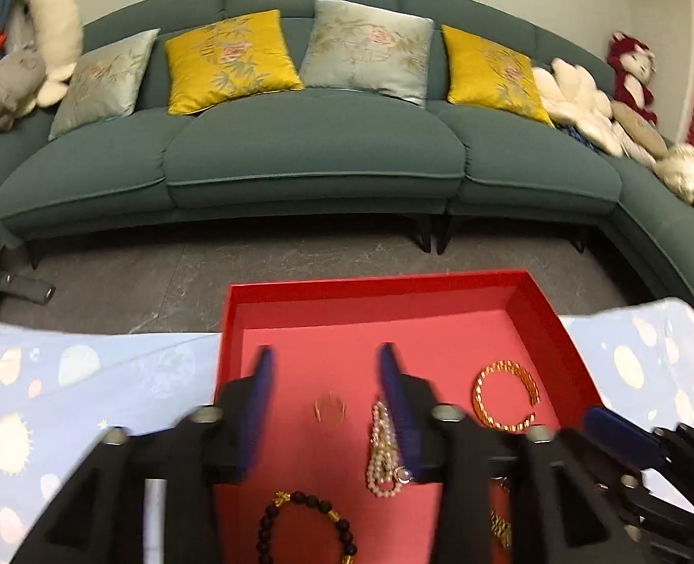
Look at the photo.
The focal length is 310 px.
What's the depth to the spot at (199, 356)? Give it in m. A rough figure will do. -> Roughly 0.21 metres.
Tell me how far into the scene the sofa at (305, 158) sits, measured from the camera. Give it in m. A rough figure will do. -> Roughly 0.61 metres.
How much distance separates the camera from the spot at (557, 246)? Give it in m. A rough figure will do. -> Roughly 1.04 metres.
What depth would a depth sensor at the camera report for the spot at (423, 172)? Give it in m. A rough figure will do. -> Roughly 0.66 metres.
